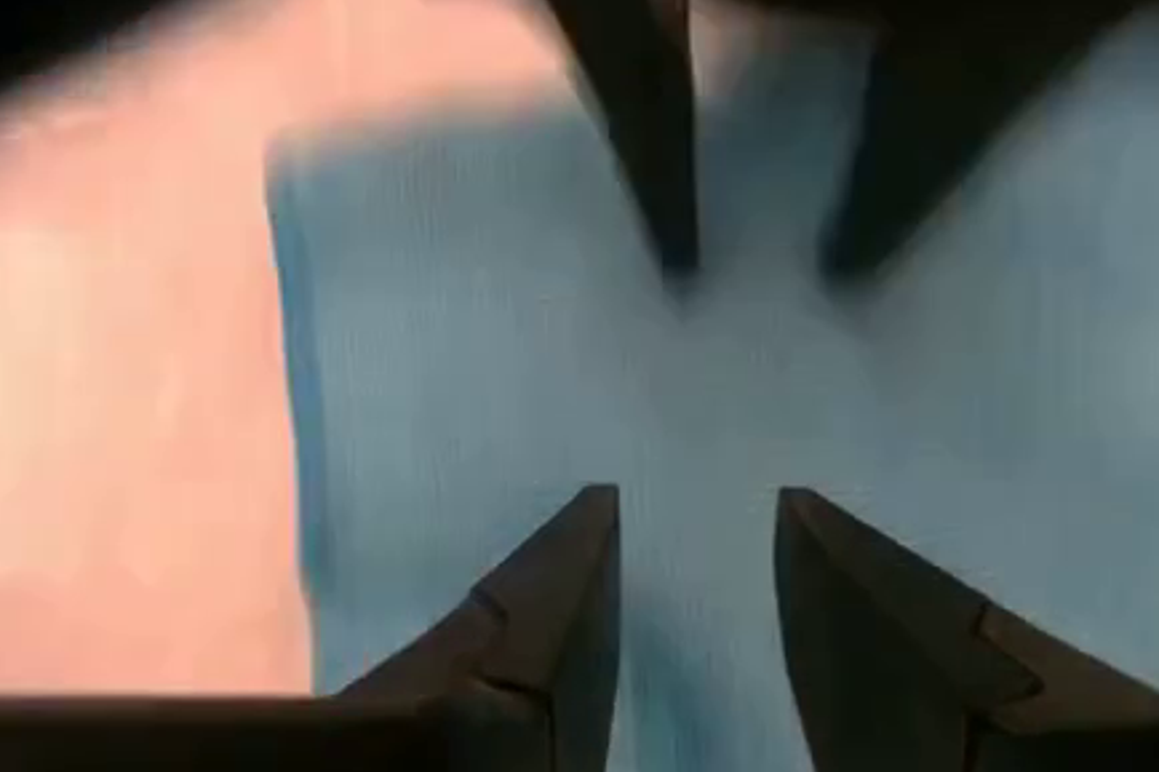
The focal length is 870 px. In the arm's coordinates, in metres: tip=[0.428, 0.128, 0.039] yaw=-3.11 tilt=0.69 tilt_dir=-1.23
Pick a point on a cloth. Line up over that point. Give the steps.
Cloth: pixel (1133, 402)
Going straight down, the gripper lands at: (743, 544)
Offset right in the picture ≈ 0.065 m
Offset up in the picture ≈ 0.022 m
Picture right, in the arm's axes = (cos(yaw), sin(yaw)) = (cos(-3.11), sin(-3.11)) = (-1.000, -0.032)
Picture up, in the arm's axes = (-sin(yaw), cos(yaw)) = (0.032, -1.000)
Move = offset right · picture right + offset up · picture up = 0.065 · (-1.000, -0.032) + 0.022 · (0.032, -1.000) = (-0.064, -0.024) m
New position = tip + move = (0.428, 0.128) + (-0.064, -0.024) = (0.364, 0.104) m
Length of the move = √((-0.064)² + (-0.024)²) = 0.068 m
Lined up to begin with (within 0.02 m)? 0.068 ≥ 0.02, so no
